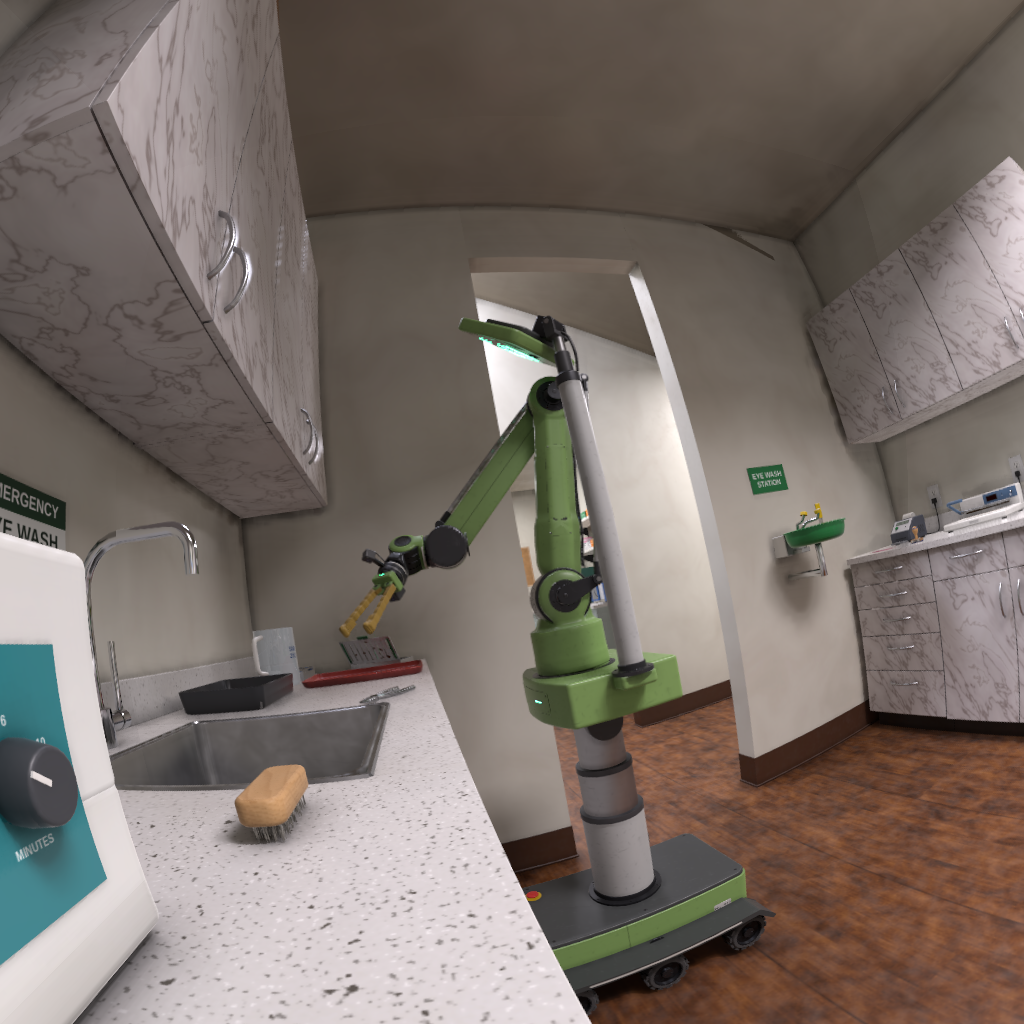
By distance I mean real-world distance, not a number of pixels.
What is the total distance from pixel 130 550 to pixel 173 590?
0.222 meters

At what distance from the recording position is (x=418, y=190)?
2.047m

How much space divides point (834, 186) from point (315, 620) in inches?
139.91

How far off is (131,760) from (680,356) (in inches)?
96.77

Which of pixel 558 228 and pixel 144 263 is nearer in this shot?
pixel 144 263

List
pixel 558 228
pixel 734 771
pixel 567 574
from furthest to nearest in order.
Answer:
pixel 558 228
pixel 734 771
pixel 567 574

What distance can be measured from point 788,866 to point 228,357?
79.69 inches

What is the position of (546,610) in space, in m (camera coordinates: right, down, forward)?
(0.078, 0.224, 1.131)

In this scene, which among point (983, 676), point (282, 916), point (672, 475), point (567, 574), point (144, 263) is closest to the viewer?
point (282, 916)

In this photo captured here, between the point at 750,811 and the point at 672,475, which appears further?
the point at 672,475

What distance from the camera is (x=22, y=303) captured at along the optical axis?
15.91 inches

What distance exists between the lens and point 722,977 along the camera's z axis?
2.590 feet

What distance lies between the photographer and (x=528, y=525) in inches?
303.62

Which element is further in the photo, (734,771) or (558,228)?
(558,228)

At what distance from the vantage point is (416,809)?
12.34 inches

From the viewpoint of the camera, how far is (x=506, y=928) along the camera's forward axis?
158 mm

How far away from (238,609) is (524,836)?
4.392 feet

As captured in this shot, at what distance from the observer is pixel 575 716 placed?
3.154 feet

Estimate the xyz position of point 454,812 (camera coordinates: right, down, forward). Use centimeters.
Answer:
(-3.9, 20.5, 30.1)

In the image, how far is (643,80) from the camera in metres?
1.526

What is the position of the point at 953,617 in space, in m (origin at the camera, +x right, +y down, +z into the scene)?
(1.882, 0.450, 1.537)

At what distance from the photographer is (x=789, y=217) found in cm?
246.7

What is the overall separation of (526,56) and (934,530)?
9.848 feet
